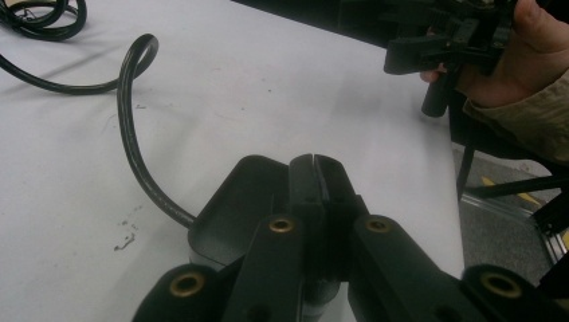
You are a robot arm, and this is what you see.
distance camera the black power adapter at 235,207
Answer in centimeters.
12.0 centimeters from the camera.
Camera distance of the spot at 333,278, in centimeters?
The spot at 333,278 sits about 7.9 centimeters away.
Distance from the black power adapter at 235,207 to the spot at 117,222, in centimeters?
~9.3 centimeters
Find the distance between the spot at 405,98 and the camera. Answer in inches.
13.9 inches.
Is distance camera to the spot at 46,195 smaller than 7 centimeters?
No
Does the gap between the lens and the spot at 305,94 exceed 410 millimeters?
No
